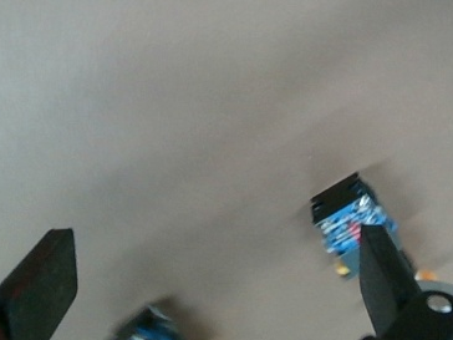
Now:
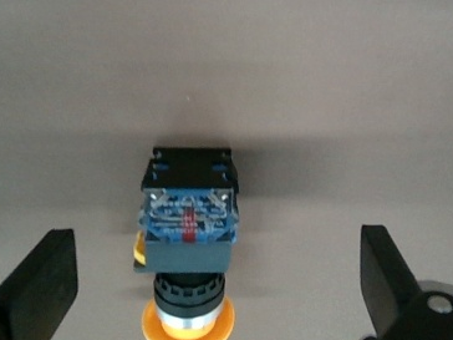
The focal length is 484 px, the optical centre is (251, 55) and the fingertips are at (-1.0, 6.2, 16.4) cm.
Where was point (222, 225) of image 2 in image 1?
[376, 220]
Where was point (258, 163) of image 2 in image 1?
[381, 170]
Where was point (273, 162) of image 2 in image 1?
[389, 163]
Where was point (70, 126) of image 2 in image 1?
[255, 214]
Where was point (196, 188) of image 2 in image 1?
[345, 207]
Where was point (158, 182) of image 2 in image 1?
[321, 216]
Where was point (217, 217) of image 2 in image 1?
[369, 217]
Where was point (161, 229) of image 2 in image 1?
[341, 244]
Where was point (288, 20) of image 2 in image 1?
[333, 76]
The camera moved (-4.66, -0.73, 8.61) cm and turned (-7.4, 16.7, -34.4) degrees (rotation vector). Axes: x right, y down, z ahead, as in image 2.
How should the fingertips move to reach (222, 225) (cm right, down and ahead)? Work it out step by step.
Same point in image 1: (376, 220)
Lens distortion: small
With the camera's turn undone = (376, 220) rotated by (7.4, -16.7, 34.4) degrees = (147, 154)
Disparity in x = 147 - 222 = -75 px
Pixels from centre = 147 - 251 = -104 px
Depth = (focal length × move right - pixels from centre × move ahead) / disparity = (484 × (-4.66) - (-104) × 8.61) / (-75) = (-2255.44 - (-895.44)) / (-75) = -1360 / (-75) = 18.1 cm
Right of the camera = (x - centre x) × depth / focal length = (222 - 251) × 18.1 / 484 = -1.1 cm
Down from the camera = (y - centre y) × depth / focal length = (225 - 55) × 18.1 / 484 = 6.4 cm
Offset = (right, down, depth) - fingertips = (-1.1, 6.4, 18.1) - (-1.0, 6.2, 16.4) = (-0.1, 0.2, 1.7) cm
Is that point where the fingertips would close? no
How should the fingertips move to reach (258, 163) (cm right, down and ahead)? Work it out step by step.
Same point in image 1: (381, 170)
Lens distortion: small
With the camera's turn undone = (381, 170) rotated by (7.4, -16.7, 34.4) degrees = (178, 118)
Disparity in x = 178 - 258 = -80 px
Pixels from centre = 178 - 251 = -73 px
Depth = (focal length × move right - pixels from centre × move ahead) / disparity = (484 × (-4.66) - (-73) × 8.61) / (-80) = (-2255.44 - (-628.53)) / (-80) = -1626.91 / (-80) = 20.3 cm
Right of the camera = (x - centre x) × depth / focal length = (258 - 251) × 20.3 / 484 = 0.3 cm
Down from the camera = (y - centre y) × depth / focal length = (163 - 55) × 20.3 / 484 = 4.5 cm
Offset = (right, down, depth) - fingertips = (0.3, 4.5, 20.3) - (-1.0, 6.2, 16.4) = (1.3, -1.7, 3.9) cm
Is that point where the fingertips would close? no
